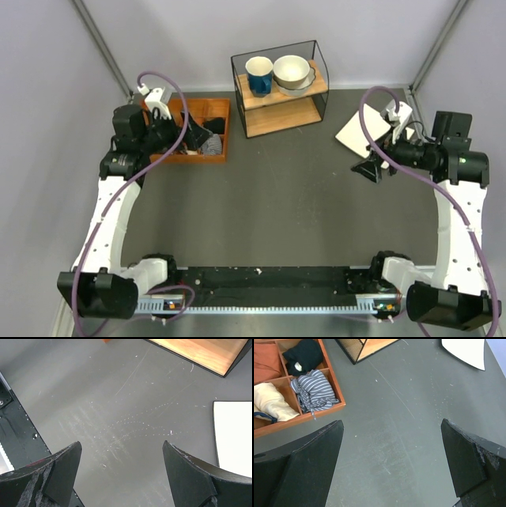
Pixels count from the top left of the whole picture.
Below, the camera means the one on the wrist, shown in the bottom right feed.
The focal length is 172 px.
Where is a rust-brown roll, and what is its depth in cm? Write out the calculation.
Pixel: (263, 362)
Edge pixels: (264, 344), (264, 380)
Size in pixels = 380 - 344 = 36 px
Physical size ≈ 7.2 cm
Distance from the camera = focal length · physical size / size in pixels = 172 · 7.2 / 36 = 34.4 cm
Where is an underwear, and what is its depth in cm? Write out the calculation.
Pixel: (305, 353)
Edge pixels: (286, 366), (320, 347)
Size in pixels = √((320 - 286)² + (366 - 347)²) = 39 px
Physical size ≈ 8.1 cm
Distance from the camera = focal length · physical size / size in pixels = 172 · 8.1 / 39 = 35.7 cm
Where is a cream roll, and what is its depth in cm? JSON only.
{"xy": [267, 402], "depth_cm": 31.2}
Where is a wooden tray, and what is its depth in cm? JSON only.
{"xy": [323, 351], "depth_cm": 38.2}
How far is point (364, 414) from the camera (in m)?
0.432
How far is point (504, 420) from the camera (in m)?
0.658
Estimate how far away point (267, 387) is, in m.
0.316
